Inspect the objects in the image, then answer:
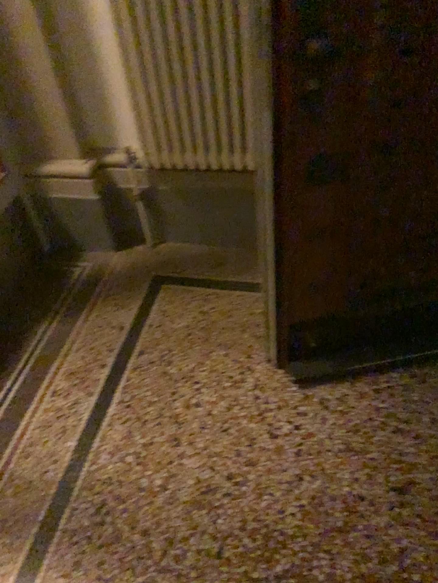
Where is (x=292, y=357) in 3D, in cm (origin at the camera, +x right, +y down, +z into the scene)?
(24, 23, 156)

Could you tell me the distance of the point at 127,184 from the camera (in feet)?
6.66

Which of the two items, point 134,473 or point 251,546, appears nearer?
point 251,546

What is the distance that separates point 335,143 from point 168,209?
113cm

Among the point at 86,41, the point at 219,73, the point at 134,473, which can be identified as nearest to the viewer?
the point at 134,473

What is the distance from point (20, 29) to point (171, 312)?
112 centimetres

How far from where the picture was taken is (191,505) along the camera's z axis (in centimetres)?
134

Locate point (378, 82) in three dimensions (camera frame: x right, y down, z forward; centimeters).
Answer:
(33, -42, 100)

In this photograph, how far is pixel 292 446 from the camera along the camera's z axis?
1.45m

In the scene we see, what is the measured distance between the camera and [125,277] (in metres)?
2.08

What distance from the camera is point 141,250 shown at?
7.23ft

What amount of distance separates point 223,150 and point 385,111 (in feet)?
2.71

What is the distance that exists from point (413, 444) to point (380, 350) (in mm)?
316

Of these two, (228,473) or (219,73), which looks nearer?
(228,473)

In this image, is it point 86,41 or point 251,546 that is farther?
point 86,41

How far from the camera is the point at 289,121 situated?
1021 millimetres

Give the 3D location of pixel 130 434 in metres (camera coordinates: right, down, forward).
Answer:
(-0.28, 0.47, 1.52)

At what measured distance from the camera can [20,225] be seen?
2062 mm

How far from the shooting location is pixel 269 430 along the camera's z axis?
4.91 ft

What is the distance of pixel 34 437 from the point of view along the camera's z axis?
1.54 metres

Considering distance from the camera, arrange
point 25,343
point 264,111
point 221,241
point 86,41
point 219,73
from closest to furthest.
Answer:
point 264,111, point 219,73, point 86,41, point 25,343, point 221,241

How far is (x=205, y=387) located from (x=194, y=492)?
0.36 meters

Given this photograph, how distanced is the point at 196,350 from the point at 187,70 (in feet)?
3.15
